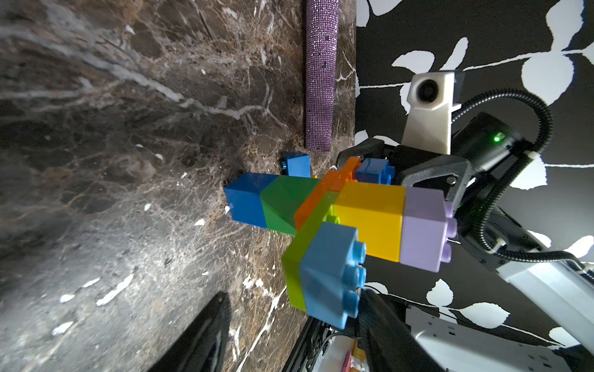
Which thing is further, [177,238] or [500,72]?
[500,72]

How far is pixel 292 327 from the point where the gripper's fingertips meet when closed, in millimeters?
271

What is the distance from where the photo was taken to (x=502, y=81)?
1.505 feet

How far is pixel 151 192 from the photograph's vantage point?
128 millimetres

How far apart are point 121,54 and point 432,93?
9.87 inches

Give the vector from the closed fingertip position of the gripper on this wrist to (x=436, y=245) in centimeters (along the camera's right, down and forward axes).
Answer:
(7.6, -1.9, 1.5)

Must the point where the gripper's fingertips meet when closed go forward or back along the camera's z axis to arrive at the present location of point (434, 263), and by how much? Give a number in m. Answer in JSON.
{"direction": "forward", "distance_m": 0.018}

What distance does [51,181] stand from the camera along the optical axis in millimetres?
91

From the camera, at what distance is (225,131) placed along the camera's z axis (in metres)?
0.175

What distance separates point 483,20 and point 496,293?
2.108 feet

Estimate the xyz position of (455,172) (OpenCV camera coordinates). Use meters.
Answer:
(0.148, -0.007, 0.187)

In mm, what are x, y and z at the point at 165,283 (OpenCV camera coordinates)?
(-85, 65, 140)

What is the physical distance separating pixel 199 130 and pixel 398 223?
14.4cm

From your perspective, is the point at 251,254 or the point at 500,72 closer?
the point at 251,254

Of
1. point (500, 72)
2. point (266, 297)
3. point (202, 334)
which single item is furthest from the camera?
point (500, 72)

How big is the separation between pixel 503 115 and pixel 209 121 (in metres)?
0.635

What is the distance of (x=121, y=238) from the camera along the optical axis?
116mm

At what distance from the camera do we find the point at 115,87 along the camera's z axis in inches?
4.26

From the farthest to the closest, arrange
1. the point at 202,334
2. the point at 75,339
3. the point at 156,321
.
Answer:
the point at 156,321, the point at 75,339, the point at 202,334

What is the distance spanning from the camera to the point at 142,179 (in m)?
0.123

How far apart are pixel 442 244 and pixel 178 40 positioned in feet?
0.632

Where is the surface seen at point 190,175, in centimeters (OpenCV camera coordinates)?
(-7.3, -0.3, 15.0)

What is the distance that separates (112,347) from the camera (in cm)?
11.6

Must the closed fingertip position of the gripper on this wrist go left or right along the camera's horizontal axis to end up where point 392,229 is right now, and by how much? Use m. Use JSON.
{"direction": "right", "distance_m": 0.057}

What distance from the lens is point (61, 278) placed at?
0.316 ft

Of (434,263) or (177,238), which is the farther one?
(177,238)

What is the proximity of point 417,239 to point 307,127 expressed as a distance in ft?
0.686
